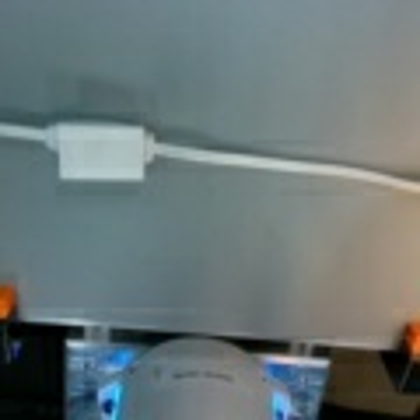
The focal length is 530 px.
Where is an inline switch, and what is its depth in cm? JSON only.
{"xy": [99, 152], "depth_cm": 28.2}
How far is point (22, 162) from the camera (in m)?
0.311
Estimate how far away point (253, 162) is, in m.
0.306
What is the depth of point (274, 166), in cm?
30.8
